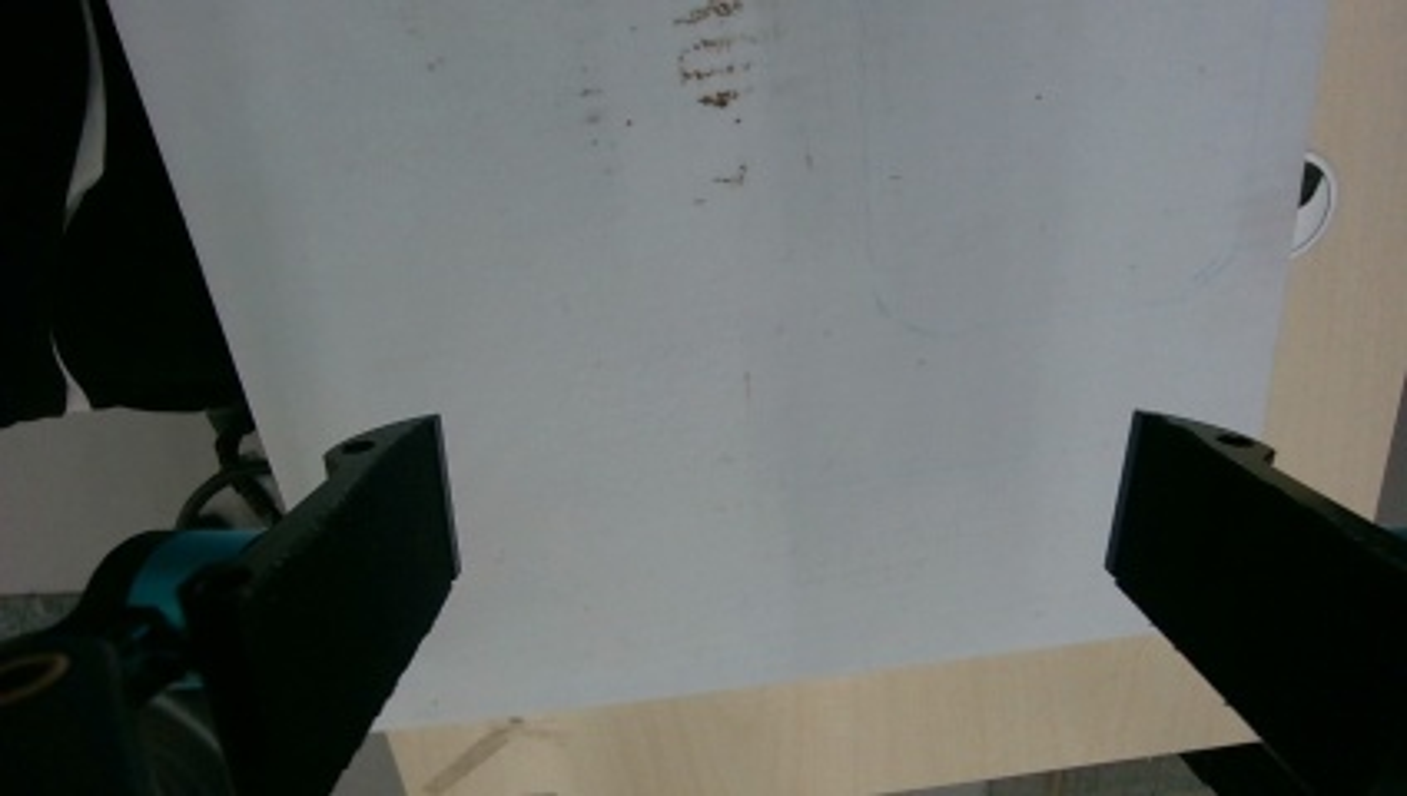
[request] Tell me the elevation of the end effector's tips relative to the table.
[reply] about 23.0 cm
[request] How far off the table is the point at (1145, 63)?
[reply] about 0.0 cm
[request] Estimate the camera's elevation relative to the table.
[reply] about 33.3 cm
